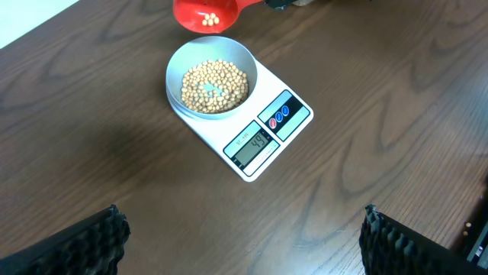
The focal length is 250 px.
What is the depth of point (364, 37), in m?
0.46
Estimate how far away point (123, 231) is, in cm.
9.5
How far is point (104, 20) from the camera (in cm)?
44.5
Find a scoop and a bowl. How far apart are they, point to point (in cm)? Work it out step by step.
Scoop: at (203, 14), depth ≈ 25.7 cm
Bowl: at (210, 109), depth ≈ 33.6 cm
Difference across the image ≈ 9.1 cm
Depth difference = 33.6 − 25.7 = 7.9 cm
Total distance = √(difference across the image² + depth difference²) = √(9.1² + 7.9²) = 12.1 cm
